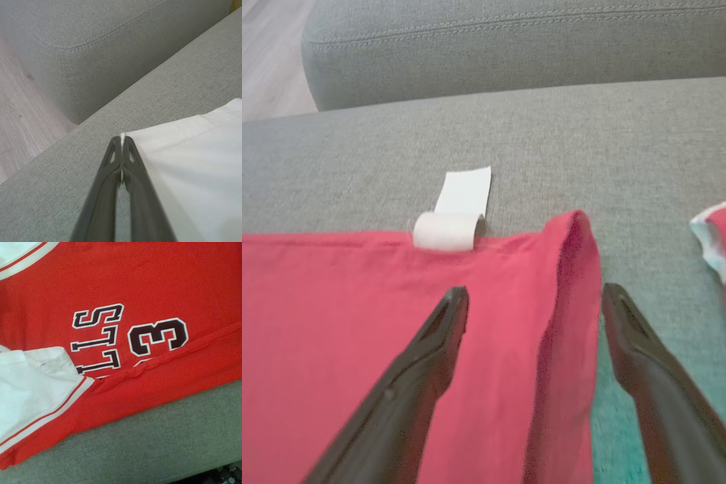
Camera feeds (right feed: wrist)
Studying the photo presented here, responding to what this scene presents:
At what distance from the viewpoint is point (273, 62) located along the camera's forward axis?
3.843ft

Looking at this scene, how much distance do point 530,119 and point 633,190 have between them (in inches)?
3.25

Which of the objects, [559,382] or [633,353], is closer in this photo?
[633,353]

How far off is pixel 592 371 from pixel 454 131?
15.8 centimetres

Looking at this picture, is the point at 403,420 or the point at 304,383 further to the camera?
the point at 304,383

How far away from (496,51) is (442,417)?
0.34 meters

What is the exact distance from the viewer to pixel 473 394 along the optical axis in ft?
0.38

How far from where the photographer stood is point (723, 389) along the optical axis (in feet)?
0.31

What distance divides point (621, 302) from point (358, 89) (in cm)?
41.7

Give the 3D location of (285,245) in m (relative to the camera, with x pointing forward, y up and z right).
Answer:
(0.179, -0.002, -0.098)

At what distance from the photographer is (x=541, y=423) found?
0.10 m

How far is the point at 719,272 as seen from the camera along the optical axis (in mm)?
109

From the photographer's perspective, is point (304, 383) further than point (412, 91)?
No

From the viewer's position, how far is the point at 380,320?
5.54 inches

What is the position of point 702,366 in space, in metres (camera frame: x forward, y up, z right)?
(0.101, -0.042, 0.074)

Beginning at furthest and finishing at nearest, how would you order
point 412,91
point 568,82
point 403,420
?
1. point 412,91
2. point 568,82
3. point 403,420

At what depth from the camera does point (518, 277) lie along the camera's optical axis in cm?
13.5

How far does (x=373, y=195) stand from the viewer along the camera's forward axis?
0.19 metres

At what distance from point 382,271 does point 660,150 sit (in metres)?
0.15

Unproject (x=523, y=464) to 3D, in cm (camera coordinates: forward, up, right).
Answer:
(9.9, -7.1, 1.2)

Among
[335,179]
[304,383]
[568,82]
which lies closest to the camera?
[304,383]

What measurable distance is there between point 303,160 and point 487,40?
223 millimetres

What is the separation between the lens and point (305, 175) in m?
0.21
